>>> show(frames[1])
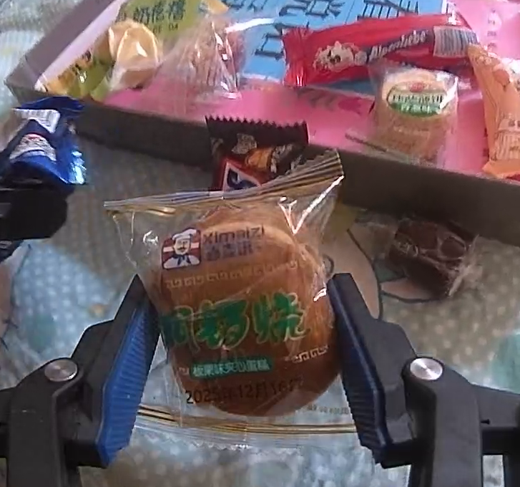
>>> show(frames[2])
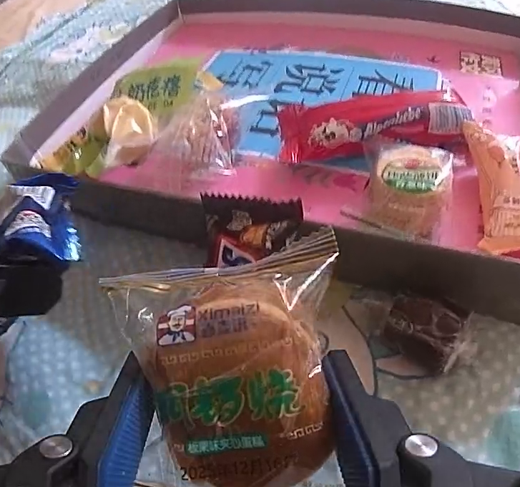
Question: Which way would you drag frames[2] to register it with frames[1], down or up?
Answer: Up.

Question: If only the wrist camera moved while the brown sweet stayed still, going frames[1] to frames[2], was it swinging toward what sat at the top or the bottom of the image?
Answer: The top.

